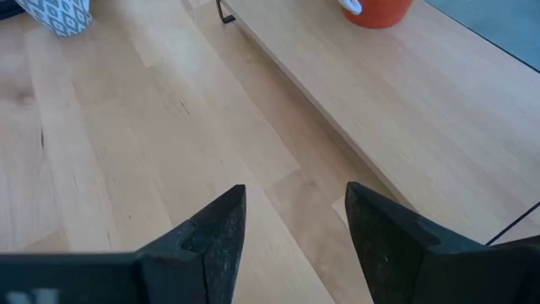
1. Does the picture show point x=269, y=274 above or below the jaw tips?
below
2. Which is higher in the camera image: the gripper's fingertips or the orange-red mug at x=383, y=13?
the orange-red mug at x=383, y=13
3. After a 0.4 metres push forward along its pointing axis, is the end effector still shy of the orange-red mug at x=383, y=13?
no
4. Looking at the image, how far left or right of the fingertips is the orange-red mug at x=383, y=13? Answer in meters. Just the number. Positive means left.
-0.112
